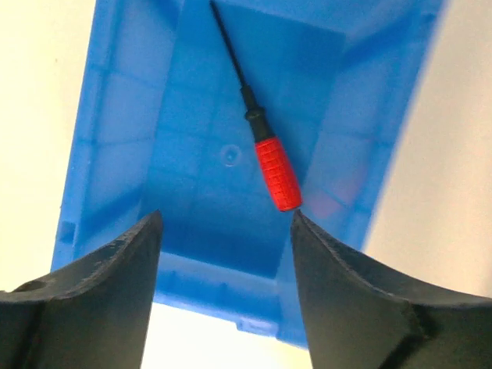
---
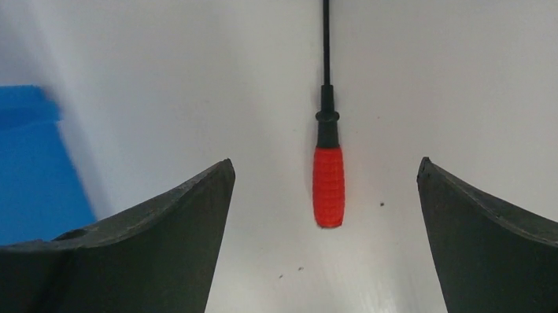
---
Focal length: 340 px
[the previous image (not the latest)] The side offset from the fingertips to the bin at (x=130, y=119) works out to 5.9 cm left.
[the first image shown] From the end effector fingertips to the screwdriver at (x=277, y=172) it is 10.6 cm.
